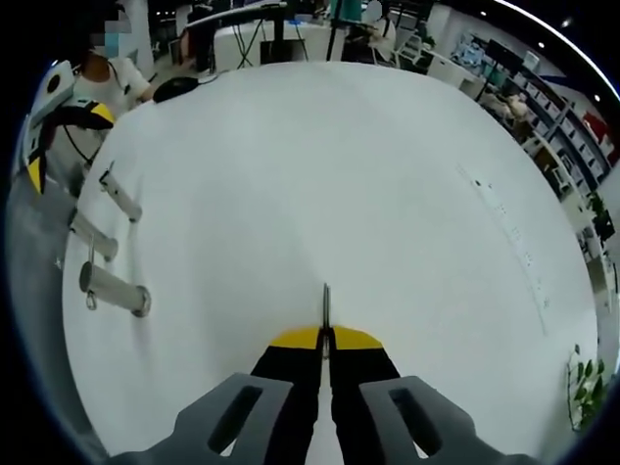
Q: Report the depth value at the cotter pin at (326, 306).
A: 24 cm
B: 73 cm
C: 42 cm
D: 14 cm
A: D
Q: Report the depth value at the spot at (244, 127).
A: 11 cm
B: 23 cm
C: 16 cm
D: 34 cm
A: B
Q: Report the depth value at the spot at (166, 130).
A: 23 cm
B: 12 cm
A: A
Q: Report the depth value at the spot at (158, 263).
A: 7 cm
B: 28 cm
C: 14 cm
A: C
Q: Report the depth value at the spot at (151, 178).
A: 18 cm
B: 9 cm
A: A
